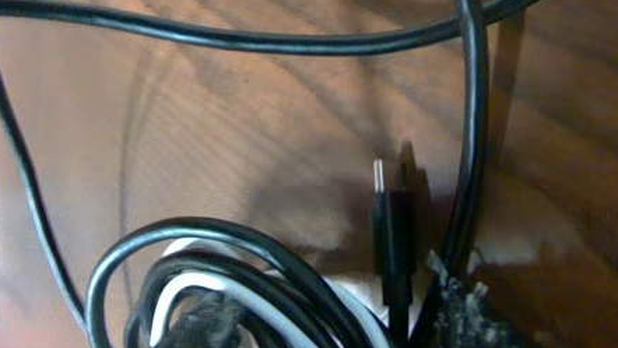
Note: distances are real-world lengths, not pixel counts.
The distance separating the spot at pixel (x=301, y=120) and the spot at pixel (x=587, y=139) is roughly 6.9 centimeters.
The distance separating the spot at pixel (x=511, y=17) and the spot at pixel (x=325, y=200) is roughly 6.1 centimeters.
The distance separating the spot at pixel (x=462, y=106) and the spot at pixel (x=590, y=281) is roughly 4.0 centimeters.
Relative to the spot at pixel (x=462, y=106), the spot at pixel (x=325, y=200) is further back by 2.6 centimeters.
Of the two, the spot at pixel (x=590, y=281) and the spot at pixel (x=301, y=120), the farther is the spot at pixel (x=301, y=120).
